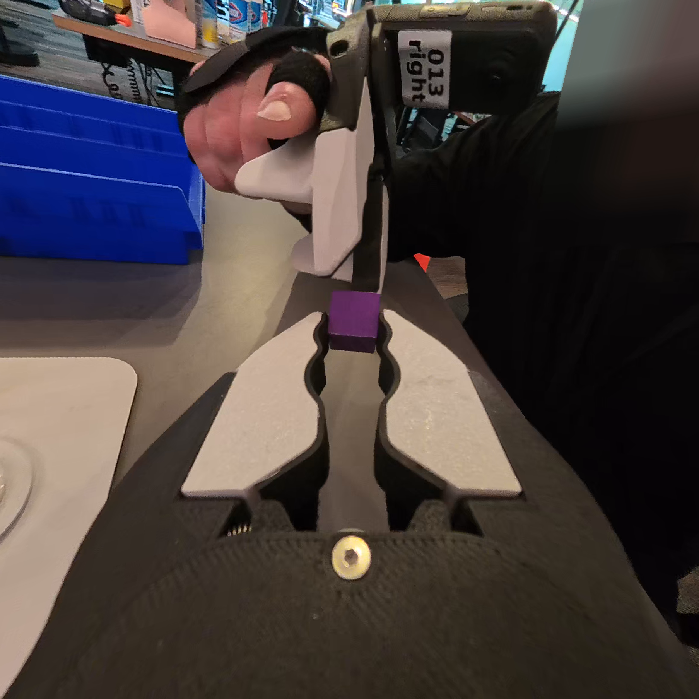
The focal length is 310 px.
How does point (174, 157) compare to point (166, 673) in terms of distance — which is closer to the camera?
point (166, 673)

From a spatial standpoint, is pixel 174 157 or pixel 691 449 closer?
pixel 691 449

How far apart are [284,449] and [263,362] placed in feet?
0.11

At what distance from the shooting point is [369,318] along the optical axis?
0.408 ft

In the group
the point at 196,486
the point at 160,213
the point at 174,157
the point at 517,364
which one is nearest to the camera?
the point at 196,486

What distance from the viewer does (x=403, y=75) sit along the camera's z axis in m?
0.18

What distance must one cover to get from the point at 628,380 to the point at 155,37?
1837 mm

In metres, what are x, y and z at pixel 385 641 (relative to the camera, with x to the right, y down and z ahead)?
(0.005, 0.038, 0.042)

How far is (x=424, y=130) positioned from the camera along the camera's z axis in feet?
7.98

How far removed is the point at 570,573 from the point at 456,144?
0.45 meters

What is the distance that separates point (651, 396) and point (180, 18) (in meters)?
1.83

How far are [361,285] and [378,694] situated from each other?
0.488 ft

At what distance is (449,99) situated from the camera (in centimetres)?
18.2

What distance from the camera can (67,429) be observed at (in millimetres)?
233

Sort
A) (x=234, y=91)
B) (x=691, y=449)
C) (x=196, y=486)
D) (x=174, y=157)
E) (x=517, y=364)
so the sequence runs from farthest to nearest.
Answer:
1. (x=174, y=157)
2. (x=517, y=364)
3. (x=691, y=449)
4. (x=234, y=91)
5. (x=196, y=486)

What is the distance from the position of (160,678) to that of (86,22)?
71.18 inches

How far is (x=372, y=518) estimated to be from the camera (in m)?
0.25

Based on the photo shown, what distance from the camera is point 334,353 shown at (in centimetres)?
35.1

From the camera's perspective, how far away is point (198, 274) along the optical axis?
1.231 ft

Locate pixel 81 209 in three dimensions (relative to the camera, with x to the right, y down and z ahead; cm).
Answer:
(-25.4, -13.3, 29.4)

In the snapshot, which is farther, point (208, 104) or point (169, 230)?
point (169, 230)

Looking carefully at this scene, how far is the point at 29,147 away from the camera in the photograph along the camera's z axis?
0.39 metres

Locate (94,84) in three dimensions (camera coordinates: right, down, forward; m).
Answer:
(-2.201, -2.292, 2.649)
